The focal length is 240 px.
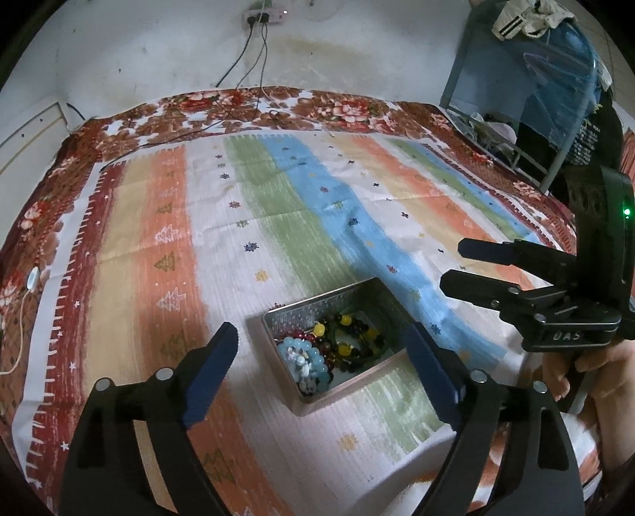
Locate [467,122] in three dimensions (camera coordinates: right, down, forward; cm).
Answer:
(96.9, -93.0, 120.3)

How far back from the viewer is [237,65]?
0.761 meters

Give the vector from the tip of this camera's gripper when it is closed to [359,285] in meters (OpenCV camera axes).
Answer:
(0.042, -0.009, 0.138)

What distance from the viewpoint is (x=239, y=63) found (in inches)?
29.85

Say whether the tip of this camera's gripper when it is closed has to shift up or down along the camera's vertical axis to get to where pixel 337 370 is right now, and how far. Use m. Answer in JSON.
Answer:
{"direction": "down", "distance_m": 0.087}

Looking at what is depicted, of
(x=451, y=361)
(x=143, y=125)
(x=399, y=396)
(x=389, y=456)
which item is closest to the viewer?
(x=451, y=361)

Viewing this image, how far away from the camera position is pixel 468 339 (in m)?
0.307

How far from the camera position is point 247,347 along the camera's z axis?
255 millimetres

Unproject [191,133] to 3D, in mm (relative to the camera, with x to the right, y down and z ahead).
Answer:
(-417, -414, 624)

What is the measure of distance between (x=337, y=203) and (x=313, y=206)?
0.053 m

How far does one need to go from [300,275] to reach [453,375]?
0.289 m

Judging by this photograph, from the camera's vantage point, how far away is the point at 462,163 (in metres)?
0.938

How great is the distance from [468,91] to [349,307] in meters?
1.825

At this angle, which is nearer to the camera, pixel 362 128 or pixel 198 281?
pixel 198 281

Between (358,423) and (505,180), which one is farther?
(505,180)

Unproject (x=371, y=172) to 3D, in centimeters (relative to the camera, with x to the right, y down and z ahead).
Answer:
(13.3, -24.0, 61.3)

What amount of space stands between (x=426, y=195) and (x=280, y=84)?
2.844ft

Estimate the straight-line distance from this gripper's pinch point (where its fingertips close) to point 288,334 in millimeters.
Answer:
149

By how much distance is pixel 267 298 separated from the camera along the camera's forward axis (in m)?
0.308

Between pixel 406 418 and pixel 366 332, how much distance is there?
0.122 metres

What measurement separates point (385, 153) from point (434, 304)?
59.9cm

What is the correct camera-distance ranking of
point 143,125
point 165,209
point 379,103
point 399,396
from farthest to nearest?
point 379,103, point 143,125, point 165,209, point 399,396

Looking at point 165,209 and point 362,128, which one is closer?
point 165,209

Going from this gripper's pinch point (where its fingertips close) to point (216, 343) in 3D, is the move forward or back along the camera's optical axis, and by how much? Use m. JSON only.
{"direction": "back", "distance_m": 0.038}

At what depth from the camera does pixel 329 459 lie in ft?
0.611

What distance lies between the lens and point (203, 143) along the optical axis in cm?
58.8

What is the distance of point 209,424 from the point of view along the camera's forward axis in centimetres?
18.2
